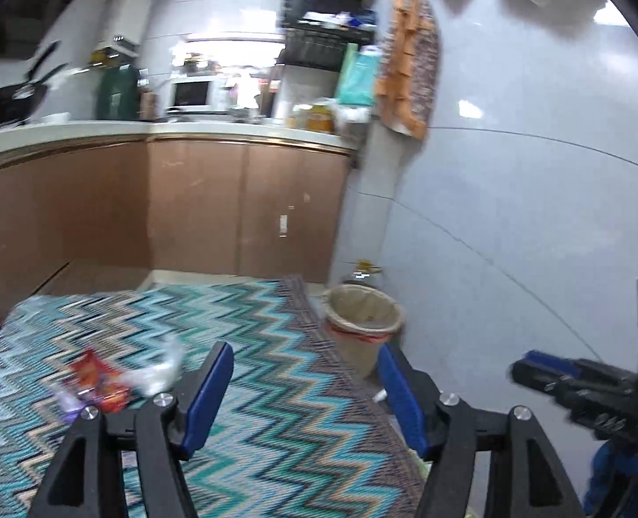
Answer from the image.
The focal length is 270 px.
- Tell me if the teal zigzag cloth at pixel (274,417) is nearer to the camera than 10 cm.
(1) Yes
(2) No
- 2
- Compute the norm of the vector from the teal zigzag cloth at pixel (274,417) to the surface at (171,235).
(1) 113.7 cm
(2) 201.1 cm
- 1
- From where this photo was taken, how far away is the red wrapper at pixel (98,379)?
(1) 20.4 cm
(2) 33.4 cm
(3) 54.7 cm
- 1
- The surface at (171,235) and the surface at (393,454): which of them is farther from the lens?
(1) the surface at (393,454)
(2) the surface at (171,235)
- 2
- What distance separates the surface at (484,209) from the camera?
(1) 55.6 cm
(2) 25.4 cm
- 1
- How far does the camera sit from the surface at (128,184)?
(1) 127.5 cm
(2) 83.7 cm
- 2
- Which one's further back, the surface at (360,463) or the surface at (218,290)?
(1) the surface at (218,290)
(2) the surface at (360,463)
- 1
